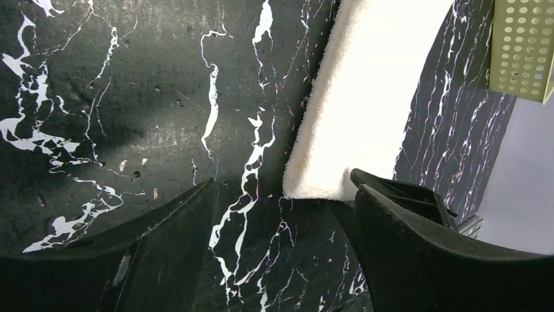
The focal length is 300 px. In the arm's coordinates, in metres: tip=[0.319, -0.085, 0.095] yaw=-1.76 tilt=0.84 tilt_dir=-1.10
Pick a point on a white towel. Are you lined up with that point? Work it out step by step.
White towel: pixel (391, 11)
Where the gripper would land if lowered vertically: (208, 142)
Error right in the image ≈ 0.170 m
Error up in the image ≈ 0.085 m
Image right, in the arm's axes = (cos(yaw), sin(yaw)) = (cos(-1.76), sin(-1.76)) = (-0.188, -0.982)
Image up, in the arm's axes = (-sin(yaw), cos(yaw)) = (0.982, -0.188)
Move = error right × image right + error up × image up = 0.170 × (-0.188, -0.982) + 0.085 × (0.982, -0.188) = (0.052, -0.183) m
Goal = tip + move = (0.319, -0.085) + (0.052, -0.183) = (0.371, -0.268) m
Length of the move = √(0.052² + (-0.183)²) = 0.190 m
Lined up (within 0.02 m)? 0.190 ≥ 0.02, so no
